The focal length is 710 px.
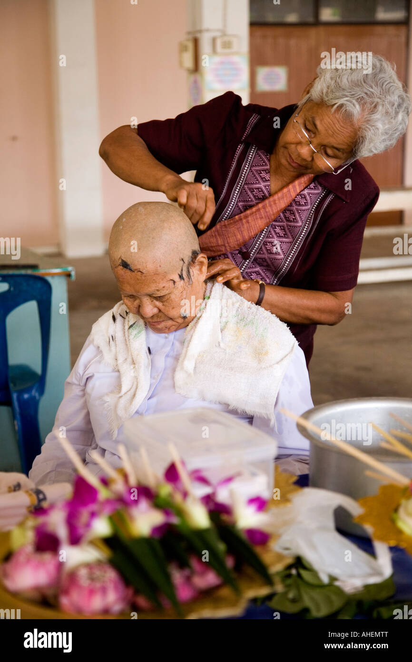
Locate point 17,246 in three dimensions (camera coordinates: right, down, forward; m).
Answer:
(-0.91, -0.41, 3.41)

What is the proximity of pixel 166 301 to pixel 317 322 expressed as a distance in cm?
50

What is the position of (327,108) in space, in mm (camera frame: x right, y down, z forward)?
(281, -514, 1635)

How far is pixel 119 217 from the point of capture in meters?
1.59

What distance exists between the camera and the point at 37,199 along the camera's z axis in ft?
25.8

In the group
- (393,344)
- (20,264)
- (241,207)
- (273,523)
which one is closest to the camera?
(273,523)

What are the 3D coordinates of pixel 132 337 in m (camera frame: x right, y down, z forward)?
(-0.18, 0.02, 1.76)

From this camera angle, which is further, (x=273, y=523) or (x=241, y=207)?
(x=241, y=207)

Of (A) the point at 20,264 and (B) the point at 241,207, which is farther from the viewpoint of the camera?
(A) the point at 20,264

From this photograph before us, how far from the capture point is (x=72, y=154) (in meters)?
7.48

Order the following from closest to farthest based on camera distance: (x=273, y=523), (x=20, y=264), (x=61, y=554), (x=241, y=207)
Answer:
(x=61, y=554)
(x=273, y=523)
(x=241, y=207)
(x=20, y=264)

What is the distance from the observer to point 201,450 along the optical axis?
1.05 meters

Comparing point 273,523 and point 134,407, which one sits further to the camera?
point 134,407

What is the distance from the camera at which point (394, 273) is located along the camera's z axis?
6.59m

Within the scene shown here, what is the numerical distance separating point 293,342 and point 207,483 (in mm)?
818

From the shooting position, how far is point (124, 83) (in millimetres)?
7684

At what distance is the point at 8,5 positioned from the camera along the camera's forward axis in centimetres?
727

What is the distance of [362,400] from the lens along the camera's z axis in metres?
1.36

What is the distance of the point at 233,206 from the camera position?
193 centimetres

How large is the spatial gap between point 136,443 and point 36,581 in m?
0.27

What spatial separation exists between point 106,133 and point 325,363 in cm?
412

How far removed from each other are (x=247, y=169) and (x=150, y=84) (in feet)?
20.7

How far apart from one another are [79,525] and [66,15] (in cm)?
715
